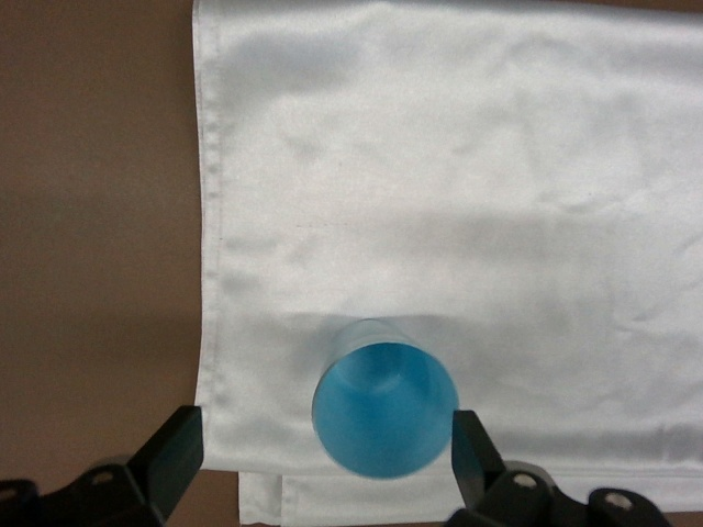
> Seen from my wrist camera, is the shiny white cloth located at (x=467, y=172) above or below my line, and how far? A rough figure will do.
12 centimetres up
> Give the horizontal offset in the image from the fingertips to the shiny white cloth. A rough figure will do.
9 centimetres right
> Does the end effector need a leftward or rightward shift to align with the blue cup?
right
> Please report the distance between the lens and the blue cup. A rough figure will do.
roughly 29 centimetres
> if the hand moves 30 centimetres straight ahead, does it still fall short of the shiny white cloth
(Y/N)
N
